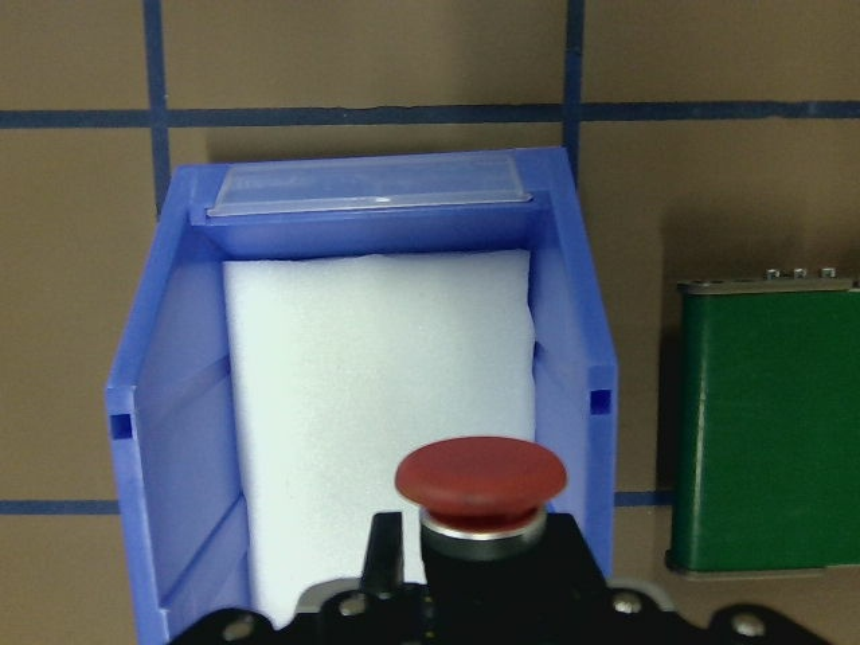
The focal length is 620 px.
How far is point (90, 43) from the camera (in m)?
0.35
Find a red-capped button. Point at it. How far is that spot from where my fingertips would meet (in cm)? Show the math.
Where the fingertips would meet: at (481, 548), depth ~ 16.0 cm
Red-capped button: at (476, 483), depth ~ 14.0 cm
Forward = object depth - fingertip depth = 14.0 - 16.0 = -2.0 cm
Right of the fingertips ~ -0.3 cm
Down from the fingertips ~ -2.2 cm
Total distance = sqrt(forward**2 + right**2 + down**2) = sqrt((-2.0)**2 + (-0.3)**2 + (-2.2)**2) = 3.0 cm
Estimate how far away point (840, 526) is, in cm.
33.4
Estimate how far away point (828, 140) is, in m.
0.37
